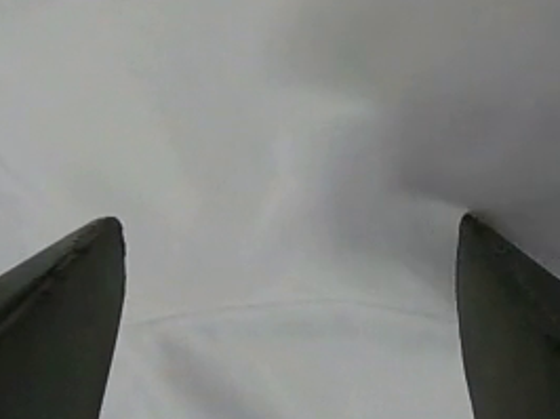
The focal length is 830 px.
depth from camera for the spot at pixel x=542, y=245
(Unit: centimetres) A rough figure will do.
16

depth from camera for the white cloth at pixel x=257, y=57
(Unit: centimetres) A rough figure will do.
18

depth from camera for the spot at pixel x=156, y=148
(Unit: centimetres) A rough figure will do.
21

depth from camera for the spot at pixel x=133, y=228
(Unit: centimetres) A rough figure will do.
23

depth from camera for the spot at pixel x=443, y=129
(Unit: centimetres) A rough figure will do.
16

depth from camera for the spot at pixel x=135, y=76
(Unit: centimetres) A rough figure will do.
20

